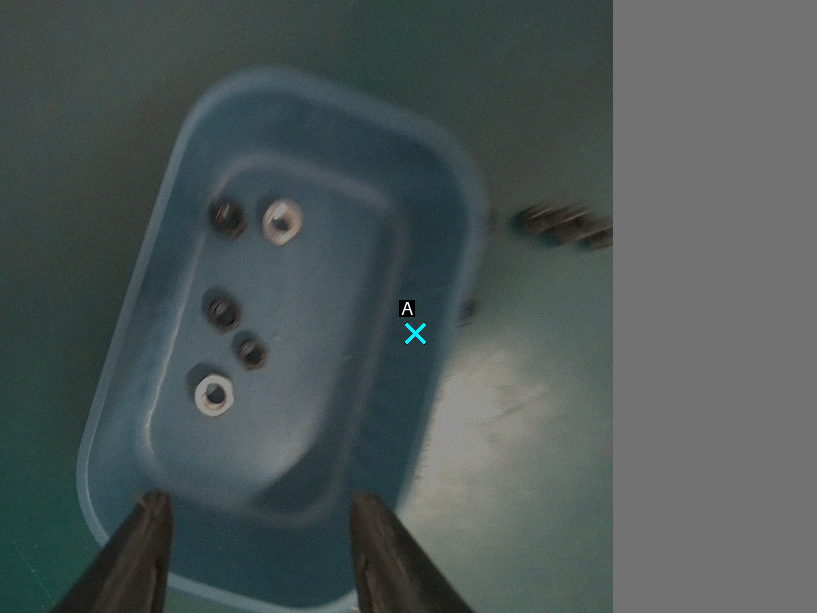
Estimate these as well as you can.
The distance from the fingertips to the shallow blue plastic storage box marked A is 14.8 cm.
